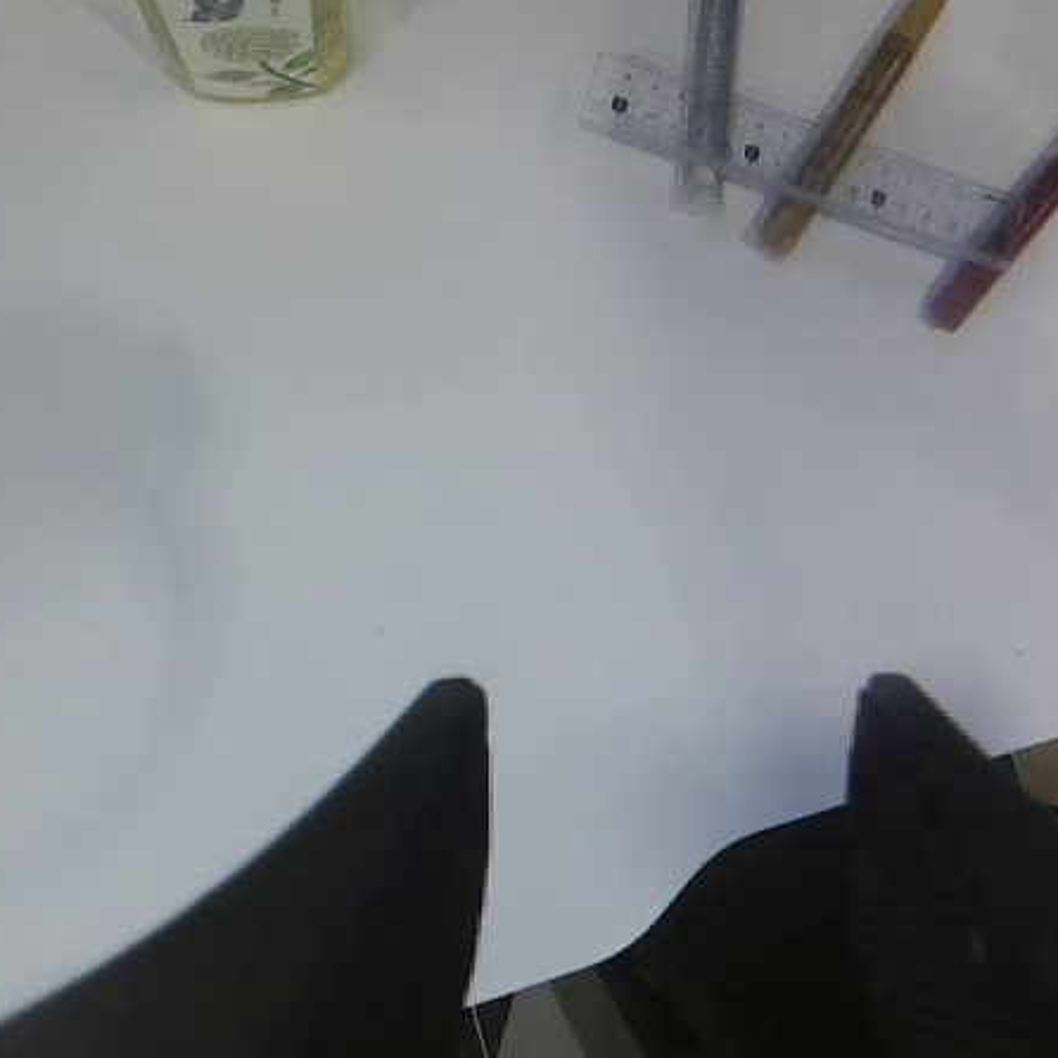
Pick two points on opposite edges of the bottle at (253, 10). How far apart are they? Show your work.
True size ≈ 5.8 cm
Endpoints: (143, 10), (347, 10)
Apparent size = 347 - 143 = 204 px
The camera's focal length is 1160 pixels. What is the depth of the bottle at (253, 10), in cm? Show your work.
Depth = focal length · true size / apparent size = 1160 · 5.8 / 204 = 33.0 cm
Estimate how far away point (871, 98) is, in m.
0.432
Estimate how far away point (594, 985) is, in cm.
87.5
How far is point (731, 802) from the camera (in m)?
0.408
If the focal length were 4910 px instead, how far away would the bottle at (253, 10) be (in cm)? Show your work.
Depth = focal length · true size / apparent size = 4910 · 5.8 / 204 = 139.6 cm
